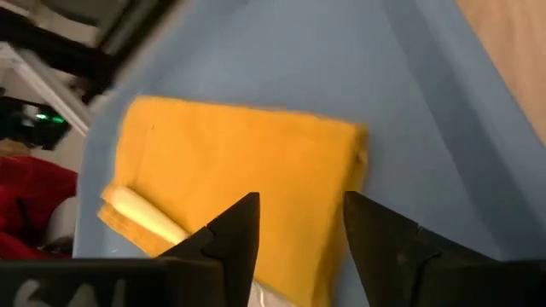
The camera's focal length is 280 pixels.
Given point (536, 182) and point (202, 22), return the one closer to the camera.
Point (536, 182)
How far is point (536, 182) to point (200, 20)?
218 millimeters
Tell me the distance from the camera to point (200, 20).
210 millimeters
Depth to point (504, 134), please.
80 millimeters
distance camera point (472, 31)
89 millimeters
What's the distance to point (488, 165) from the camera position?
82 millimeters
How far away does point (426, 158) sit from the point where this was shot?
94 millimeters
